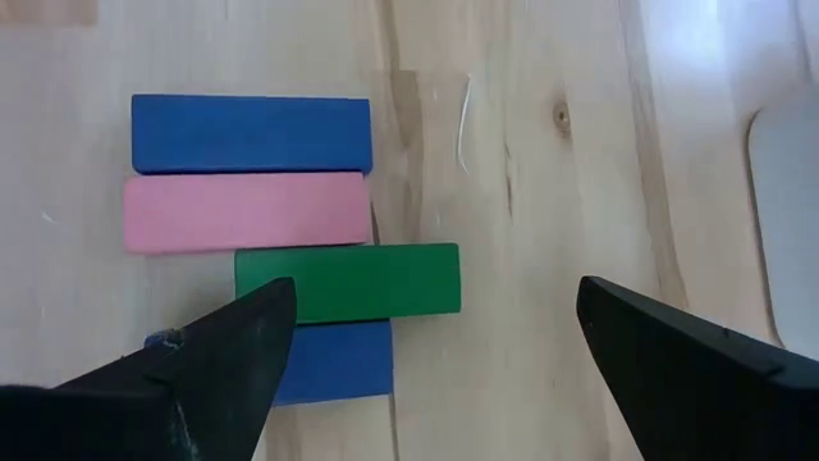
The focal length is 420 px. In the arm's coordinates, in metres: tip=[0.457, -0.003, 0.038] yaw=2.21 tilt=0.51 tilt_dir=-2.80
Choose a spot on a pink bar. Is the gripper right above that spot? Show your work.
Pink bar: pixel (197, 211)
Going straight down, the gripper lands at: (422, 294)
Offset right in the picture ≈ -0.072 m
Offset up in the picture ≈ 0.024 m
Picture right, in the arm's axes = (cos(yaw), sin(yaw)) = (cos(2.21), sin(2.21)) = (-0.597, 0.803)
Picture up, in the arm's axes = (-sin(yaw), cos(yaw)) = (-0.803, -0.597)
Move = offset right × picture right + offset up × picture up = -0.072 × (-0.597, 0.803) + 0.024 × (-0.803, -0.597) = (0.024, -0.072) m
Goal = tip + move = (0.457, -0.003) + (0.024, -0.072) = (0.481, -0.075) m
Length of the move = √(0.024² + (-0.072)²) = 0.076 m
Lined up (within 0.02 m)? 0.076 ≥ 0.02, so no
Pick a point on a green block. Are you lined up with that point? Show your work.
Green block: pixel (385, 281)
Going straight down, the gripper lands at: (422, 294)
Offset right in the picture ≈ -0.012 m
Offset up in the picture ≈ 0.004 m
Picture right, in the arm's axes = (cos(yaw), sin(yaw)) = (cos(2.21), sin(2.21)) = (-0.597, 0.803)
Picture up, in the arm's axes = (-sin(yaw), cos(yaw)) = (-0.803, -0.597)
Move = offset right × picture right + offset up × picture up = -0.012 × (-0.597, 0.803) + 0.004 × (-0.803, -0.597) = (0.004, -0.012) m
Goal = tip + move = (0.457, -0.003) + (0.004, -0.012) = (0.461, -0.015) m
Length of the move = √(0.004² + (-0.012)²) = 0.013 m
Lined up (within 0.02 m)? 0.013 < 0.02, so yes
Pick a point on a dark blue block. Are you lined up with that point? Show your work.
Dark blue block: pixel (339, 363)
Going straight down, the gripper lands at: (422, 294)
Offset right in the picture ≈ -0.027 m
Offset up in the picture ≈ -0.023 m
Picture right, in the arm's axes = (cos(yaw), sin(yaw)) = (cos(2.21), sin(2.21)) = (-0.597, 0.803)
Picture up, in the arm's axes = (-sin(yaw), cos(yaw)) = (-0.803, -0.597)
Move = offset right × picture right + offset up × picture up = -0.027 × (-0.597, 0.803) + (-0.023) × (-0.803, -0.597) = (0.035, -0.008) m
Goal = tip + move = (0.457, -0.003) + (0.035, -0.008) = (0.492, -0.011) m
Length of the move = √(0.035² + (-0.008)²) = 0.036 m
Lined up (within 0.02 m)? 0.036 ≥ 0.02, so no
